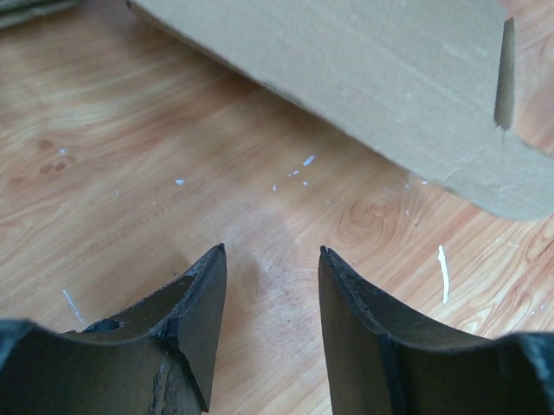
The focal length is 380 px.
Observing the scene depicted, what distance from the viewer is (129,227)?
0.541ft

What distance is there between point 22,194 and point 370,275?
0.556 ft

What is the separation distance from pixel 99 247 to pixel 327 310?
0.10 meters

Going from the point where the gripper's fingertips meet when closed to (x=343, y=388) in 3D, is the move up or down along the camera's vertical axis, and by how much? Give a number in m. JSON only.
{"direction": "down", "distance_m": 0.027}

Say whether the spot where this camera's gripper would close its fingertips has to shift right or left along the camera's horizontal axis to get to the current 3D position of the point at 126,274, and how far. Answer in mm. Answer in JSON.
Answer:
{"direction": "left", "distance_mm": 63}

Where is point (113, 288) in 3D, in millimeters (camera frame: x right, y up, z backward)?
(-69, -34, -158)

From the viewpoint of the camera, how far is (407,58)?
0.15 meters

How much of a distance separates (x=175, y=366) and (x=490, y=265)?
0.756ft

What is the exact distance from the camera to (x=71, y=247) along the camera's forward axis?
0.15 metres

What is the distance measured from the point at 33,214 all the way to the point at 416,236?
0.642 feet

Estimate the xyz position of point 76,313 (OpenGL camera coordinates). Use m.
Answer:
(-0.082, -0.043, -0.151)

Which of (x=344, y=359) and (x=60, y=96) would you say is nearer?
(x=344, y=359)

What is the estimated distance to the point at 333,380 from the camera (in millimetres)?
109

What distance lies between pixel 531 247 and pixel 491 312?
2.40 inches

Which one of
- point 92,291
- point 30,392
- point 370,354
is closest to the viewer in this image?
point 30,392

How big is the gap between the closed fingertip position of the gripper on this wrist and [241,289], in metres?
0.04

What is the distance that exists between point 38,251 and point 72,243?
0.01m

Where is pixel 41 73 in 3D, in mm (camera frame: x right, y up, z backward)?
(-104, 59, -163)

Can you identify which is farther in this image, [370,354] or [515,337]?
[370,354]

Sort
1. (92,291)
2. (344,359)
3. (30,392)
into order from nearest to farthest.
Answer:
(30,392) < (344,359) < (92,291)

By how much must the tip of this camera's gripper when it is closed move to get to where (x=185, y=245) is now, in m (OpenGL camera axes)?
(-0.040, 0.001, -0.023)

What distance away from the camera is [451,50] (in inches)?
6.78

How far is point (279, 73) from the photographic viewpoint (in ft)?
0.44

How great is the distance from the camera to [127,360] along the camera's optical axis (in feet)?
0.16

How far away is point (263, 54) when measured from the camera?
13.3cm

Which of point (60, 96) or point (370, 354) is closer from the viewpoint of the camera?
point (370, 354)

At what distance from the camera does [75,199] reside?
0.522 feet
